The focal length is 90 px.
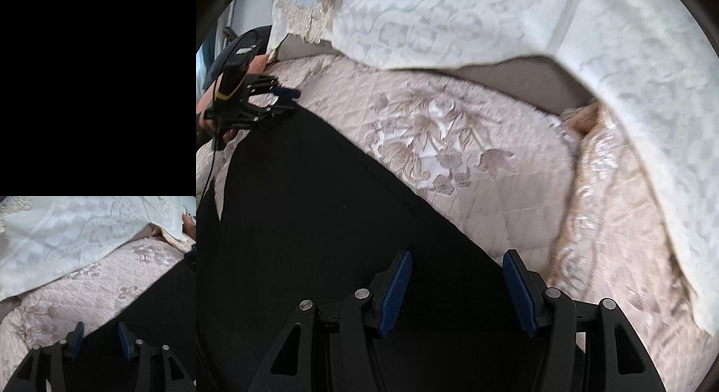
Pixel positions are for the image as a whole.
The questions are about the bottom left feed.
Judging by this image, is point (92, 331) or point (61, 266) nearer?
point (92, 331)

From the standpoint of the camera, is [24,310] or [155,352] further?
[24,310]

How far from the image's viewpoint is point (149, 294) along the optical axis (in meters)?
0.130

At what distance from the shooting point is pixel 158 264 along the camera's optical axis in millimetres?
180

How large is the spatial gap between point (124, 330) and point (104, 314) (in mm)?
46

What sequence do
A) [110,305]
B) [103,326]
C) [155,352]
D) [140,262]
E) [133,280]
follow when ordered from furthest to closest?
[140,262]
[133,280]
[110,305]
[103,326]
[155,352]

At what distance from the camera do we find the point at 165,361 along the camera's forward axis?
41 millimetres

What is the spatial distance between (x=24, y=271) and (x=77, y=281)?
0.117 m

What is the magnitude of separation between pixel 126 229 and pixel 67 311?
0.804 feet

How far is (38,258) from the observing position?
0.469 feet

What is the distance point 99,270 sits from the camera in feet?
0.607

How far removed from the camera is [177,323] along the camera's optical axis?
0.307ft

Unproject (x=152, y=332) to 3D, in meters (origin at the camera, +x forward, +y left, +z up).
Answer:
(0.097, -0.070, -0.048)

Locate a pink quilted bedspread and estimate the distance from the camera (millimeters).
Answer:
(74, 298), 155 millimeters

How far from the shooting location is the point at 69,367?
9.0cm

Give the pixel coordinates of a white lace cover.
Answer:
[56, 241]

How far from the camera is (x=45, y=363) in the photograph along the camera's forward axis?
5.5cm

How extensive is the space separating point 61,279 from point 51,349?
15.1 cm

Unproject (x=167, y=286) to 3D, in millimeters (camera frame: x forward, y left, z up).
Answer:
(132, -125, 15)
